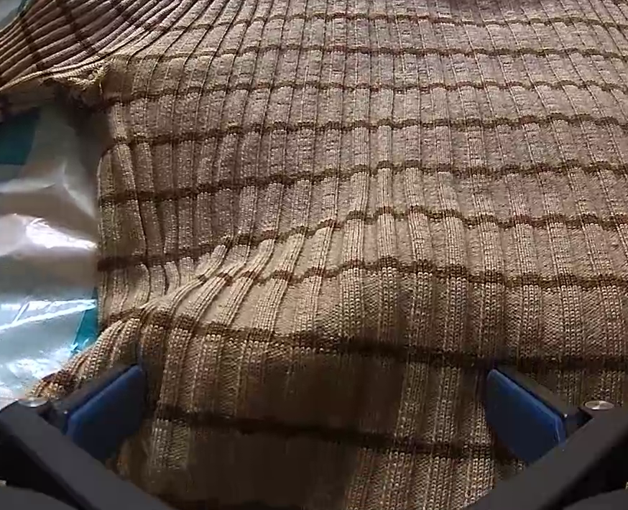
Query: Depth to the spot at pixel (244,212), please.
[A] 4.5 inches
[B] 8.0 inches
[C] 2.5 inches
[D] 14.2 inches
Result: [B]
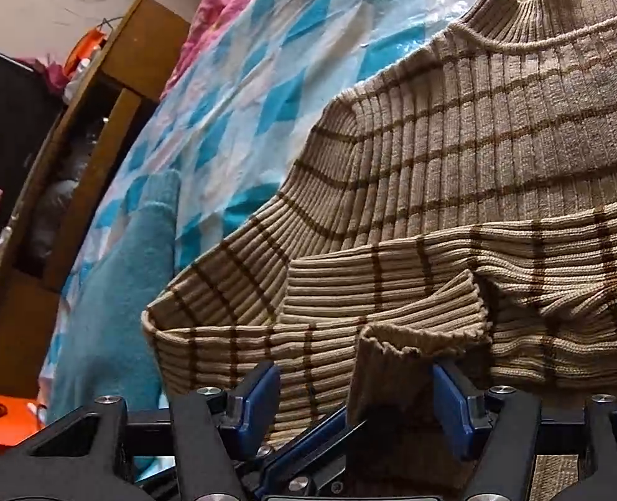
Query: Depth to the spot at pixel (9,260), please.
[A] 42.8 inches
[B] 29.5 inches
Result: [A]
